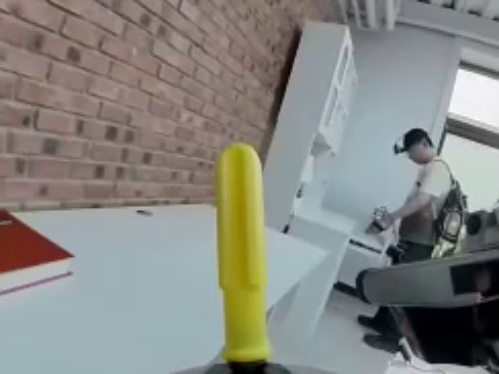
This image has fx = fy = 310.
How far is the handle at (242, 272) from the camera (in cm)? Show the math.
True span: about 8.5 cm
Endpoints: (240, 143), (244, 362)
Span in pixels = sqrt((244 - 240)^2 + (362 - 143)^2) = 219 px
Distance from the camera = focal length * true span / span in pixels = 310 * 8.5 / 219 = 12.0 cm
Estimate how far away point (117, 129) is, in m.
0.889
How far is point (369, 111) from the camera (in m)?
2.734
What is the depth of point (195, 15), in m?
0.992
